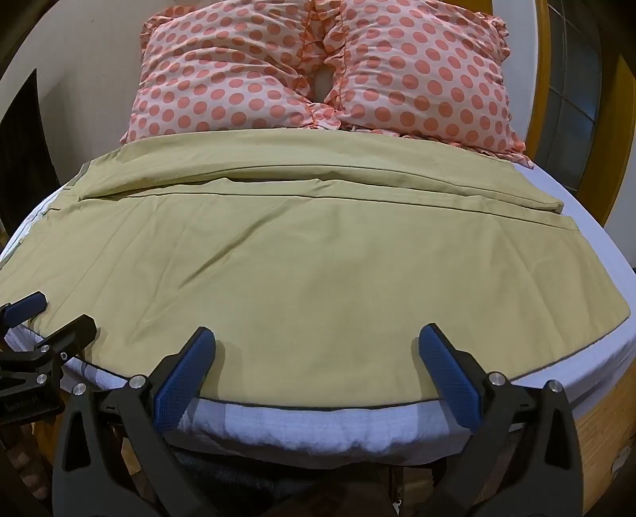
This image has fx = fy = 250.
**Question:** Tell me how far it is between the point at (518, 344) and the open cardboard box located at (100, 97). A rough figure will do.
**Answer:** no open cardboard box visible

**Question:** Where in the image do you see the white sheet, and how far from the camera (in centimeters)?
**Answer:** (318, 430), 8cm

